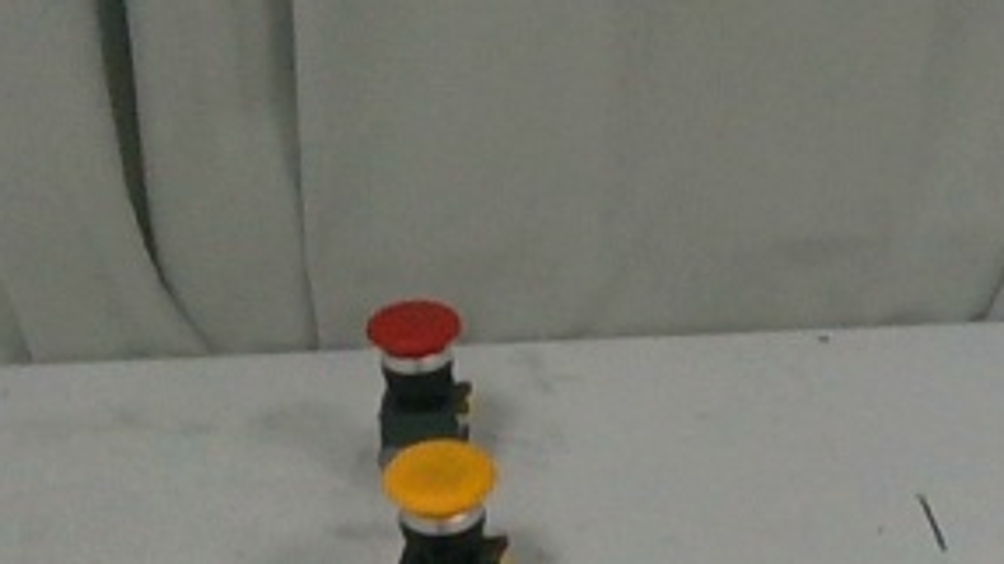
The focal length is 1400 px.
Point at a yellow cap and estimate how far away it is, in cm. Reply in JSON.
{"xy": [439, 481], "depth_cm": 46.1}
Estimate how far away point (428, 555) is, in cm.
46.8
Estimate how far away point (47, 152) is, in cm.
60.7
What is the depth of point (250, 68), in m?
0.59
